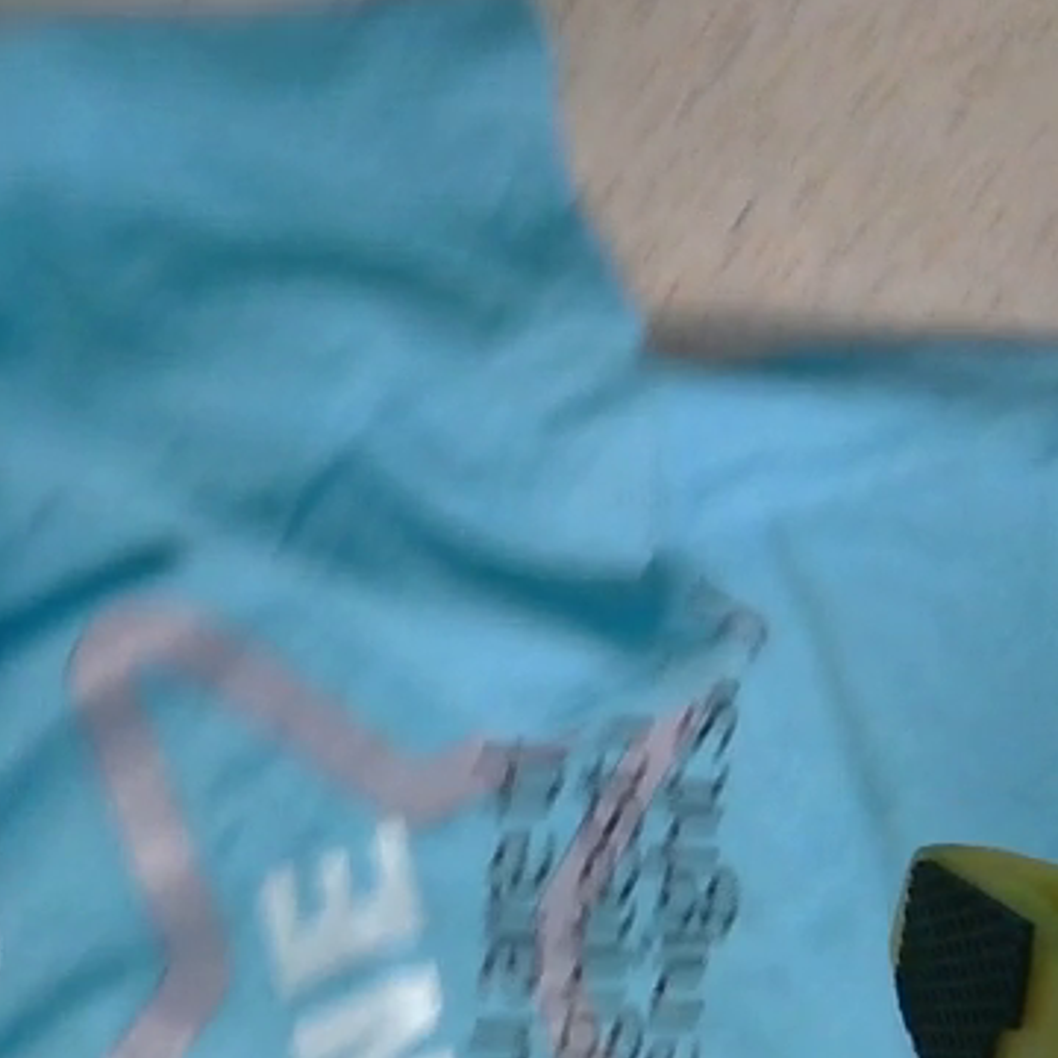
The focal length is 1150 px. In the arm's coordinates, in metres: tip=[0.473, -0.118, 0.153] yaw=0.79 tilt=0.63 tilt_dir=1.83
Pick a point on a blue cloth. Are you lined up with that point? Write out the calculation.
Blue cloth: pixel (171, 483)
Going straight down, the gripper lands at: (189, 696)
Error right in the picture ≈ -0.004 m
Error up in the picture ≈ 0.041 m
Picture right, in the arm's axes = (cos(yaw), sin(yaw)) = (cos(0.79), sin(0.79)) = (0.704, 0.710)
Picture up, in the arm's axes = (-sin(yaw), cos(yaw)) = (-0.710, 0.704)
Move = error right × picture right + error up × picture up = -0.004 × (0.704, 0.710) + 0.041 × (-0.710, 0.704) = (-0.032, 0.026) m
New position = tip + move = (0.473, -0.118) + (-0.032, 0.026) = (0.441, -0.092) m
Distance to move = √((-0.032)² + 0.026²) = 0.041 m
Lined up (within 0.02 m)? 0.041 ≥ 0.02, so no
